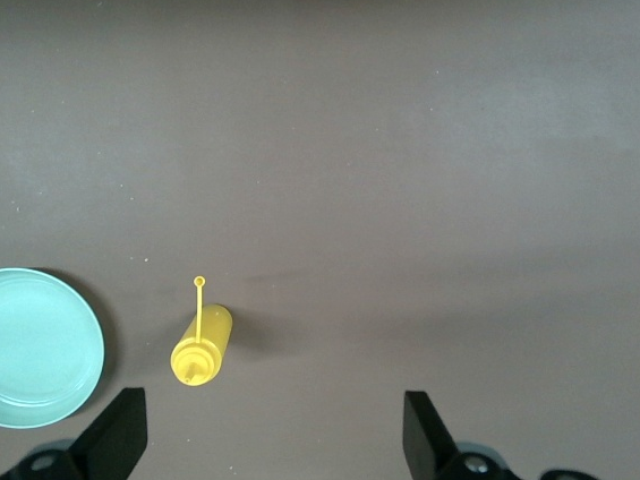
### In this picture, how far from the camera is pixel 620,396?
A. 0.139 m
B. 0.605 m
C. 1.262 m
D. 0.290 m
B

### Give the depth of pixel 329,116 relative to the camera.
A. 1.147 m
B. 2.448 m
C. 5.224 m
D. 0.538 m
D

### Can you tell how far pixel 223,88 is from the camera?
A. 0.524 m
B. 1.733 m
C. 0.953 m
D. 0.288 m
A

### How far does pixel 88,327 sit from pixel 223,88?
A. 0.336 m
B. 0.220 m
A

